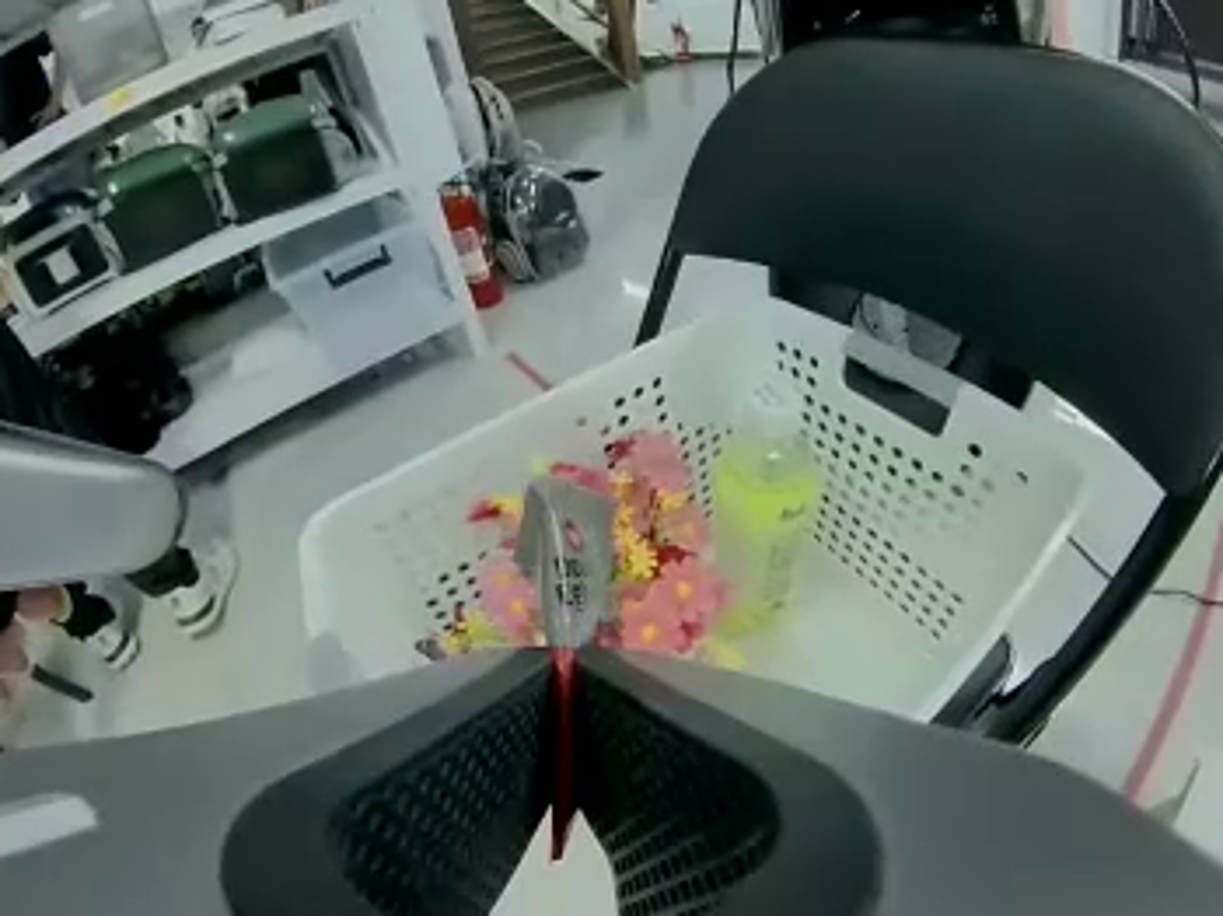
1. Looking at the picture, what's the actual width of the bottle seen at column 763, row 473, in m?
I'd put it at 0.059 m.
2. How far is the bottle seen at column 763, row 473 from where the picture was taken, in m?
Around 0.282 m.
